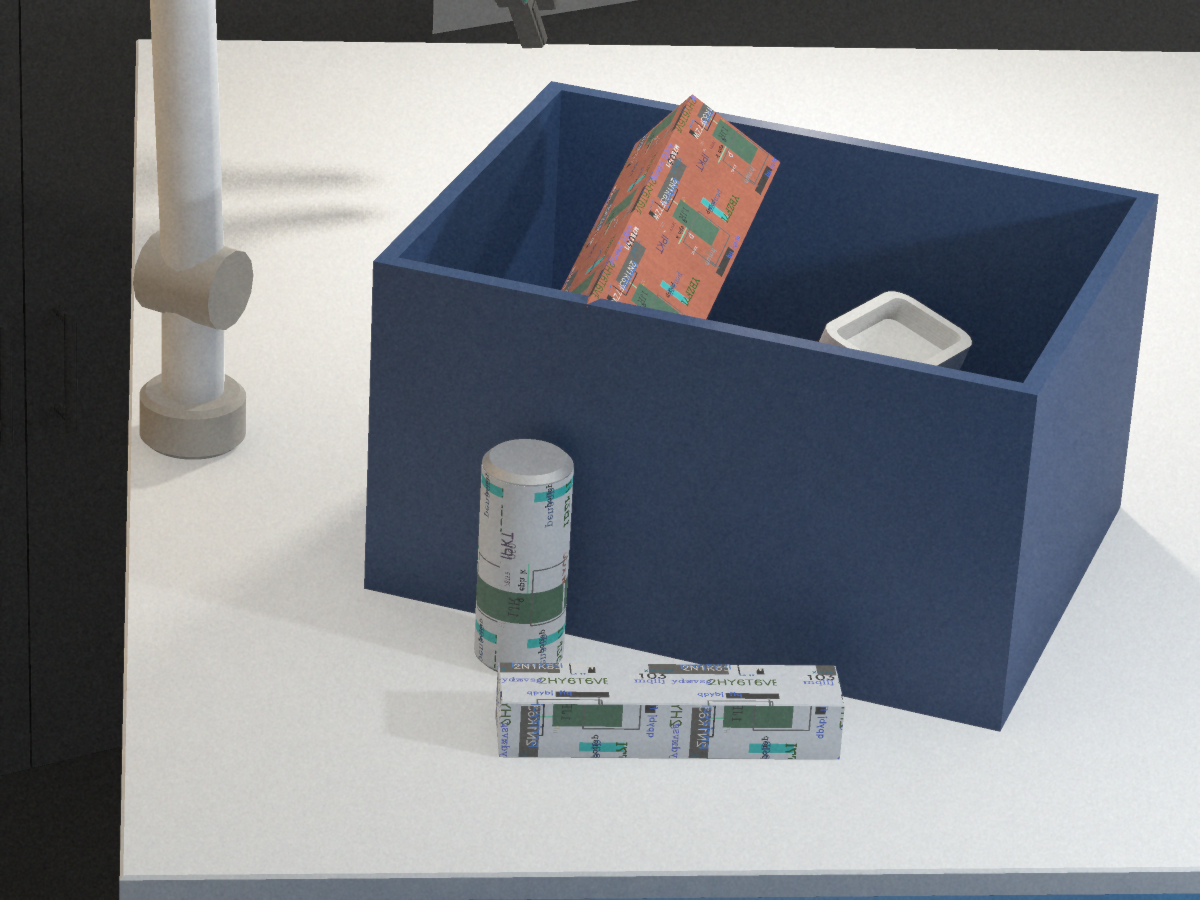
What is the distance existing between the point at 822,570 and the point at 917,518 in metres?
0.071

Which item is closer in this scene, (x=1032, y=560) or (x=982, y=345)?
(x=1032, y=560)

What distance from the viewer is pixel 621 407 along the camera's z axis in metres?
2.439

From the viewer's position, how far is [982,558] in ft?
7.873

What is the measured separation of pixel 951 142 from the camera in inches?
126.15

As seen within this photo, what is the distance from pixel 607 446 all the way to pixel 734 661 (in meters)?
0.151

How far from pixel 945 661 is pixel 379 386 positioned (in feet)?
1.217

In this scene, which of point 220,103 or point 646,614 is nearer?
point 646,614

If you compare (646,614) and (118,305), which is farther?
(118,305)

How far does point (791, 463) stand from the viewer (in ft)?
7.926

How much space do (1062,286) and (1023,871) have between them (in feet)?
1.515

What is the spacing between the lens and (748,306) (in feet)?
8.906

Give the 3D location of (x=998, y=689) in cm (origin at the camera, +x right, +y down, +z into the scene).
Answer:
(23.1, 13.9, 243.3)

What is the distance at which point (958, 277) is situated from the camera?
8.708 feet

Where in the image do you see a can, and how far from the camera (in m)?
[523, 553], 2.430 m

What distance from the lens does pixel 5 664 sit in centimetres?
377.5

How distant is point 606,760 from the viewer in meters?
2.396

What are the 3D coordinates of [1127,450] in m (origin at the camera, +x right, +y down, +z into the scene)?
(0.347, 0.000, 2.768)
